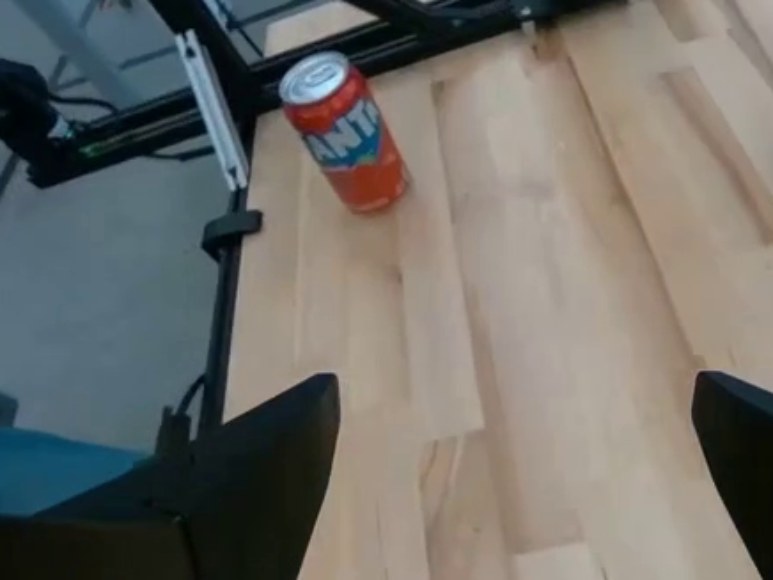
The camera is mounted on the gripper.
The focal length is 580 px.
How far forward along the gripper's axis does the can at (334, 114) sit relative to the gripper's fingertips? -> 33.5 cm.
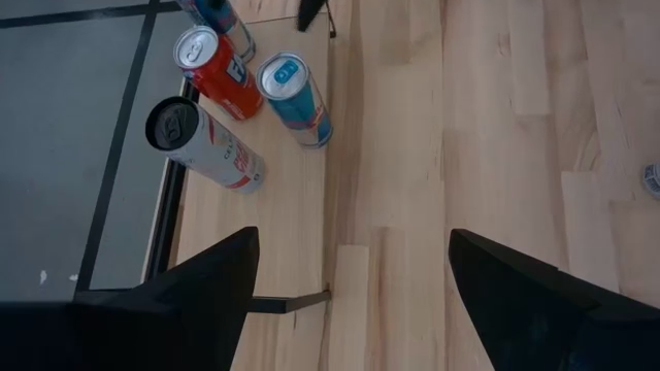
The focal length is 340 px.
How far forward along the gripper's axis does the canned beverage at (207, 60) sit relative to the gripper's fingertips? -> 28.7 cm.
